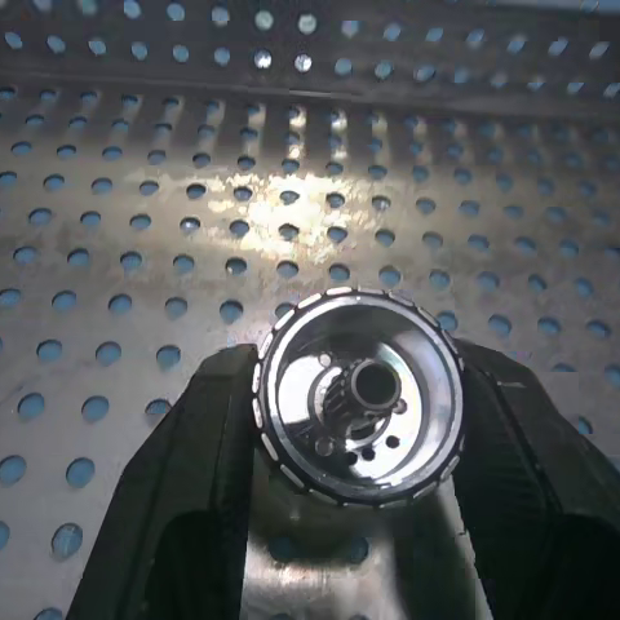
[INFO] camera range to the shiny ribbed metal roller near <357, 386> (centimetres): 9
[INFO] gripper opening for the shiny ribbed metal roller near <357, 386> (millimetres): 36
